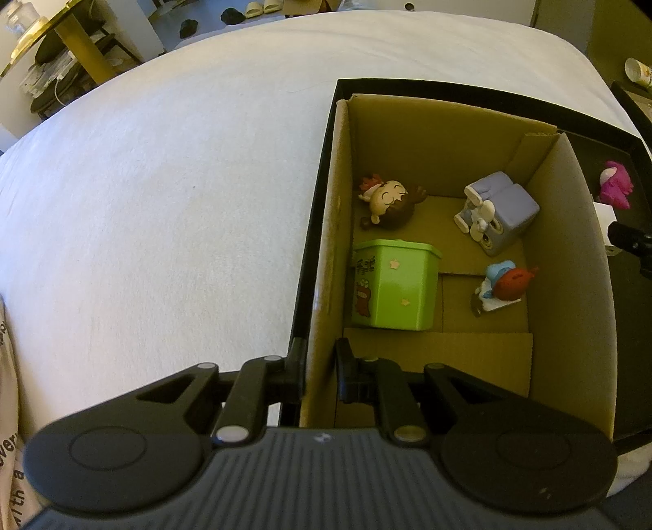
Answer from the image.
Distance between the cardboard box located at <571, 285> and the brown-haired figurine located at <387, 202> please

approximately 13.5 cm

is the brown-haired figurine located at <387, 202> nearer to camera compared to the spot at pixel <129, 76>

yes

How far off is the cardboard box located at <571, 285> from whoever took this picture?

approximately 14.0 cm

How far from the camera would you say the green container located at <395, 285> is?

approximately 16.3 cm

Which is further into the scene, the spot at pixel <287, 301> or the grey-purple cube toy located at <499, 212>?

the spot at pixel <287, 301>

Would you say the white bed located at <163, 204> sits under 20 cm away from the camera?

no

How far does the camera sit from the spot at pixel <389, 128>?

approximately 17.6 cm

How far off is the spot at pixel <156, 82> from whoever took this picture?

approximately 38.8 cm

